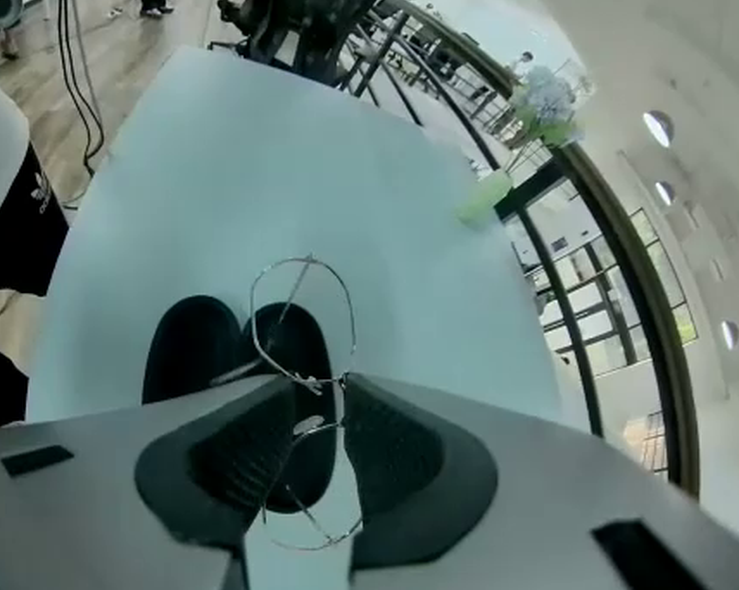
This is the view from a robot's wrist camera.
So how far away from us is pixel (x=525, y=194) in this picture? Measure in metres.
Approximately 0.679 metres
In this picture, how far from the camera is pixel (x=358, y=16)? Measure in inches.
Approximately 25.9 inches
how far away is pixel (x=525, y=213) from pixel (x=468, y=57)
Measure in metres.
Approximately 0.628 metres
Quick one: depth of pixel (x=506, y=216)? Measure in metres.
Approximately 0.711 metres
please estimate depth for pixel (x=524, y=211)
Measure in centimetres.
Approximately 69.0 centimetres
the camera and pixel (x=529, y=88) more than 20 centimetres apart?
Yep
